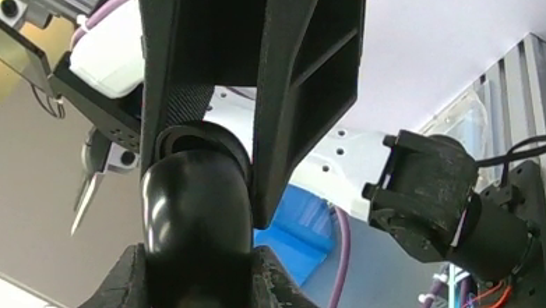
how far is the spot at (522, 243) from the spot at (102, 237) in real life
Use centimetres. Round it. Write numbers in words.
two hundred centimetres
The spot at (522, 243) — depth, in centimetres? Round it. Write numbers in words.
fifty-one centimetres
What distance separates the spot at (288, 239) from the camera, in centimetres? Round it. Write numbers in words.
eighty-eight centimetres
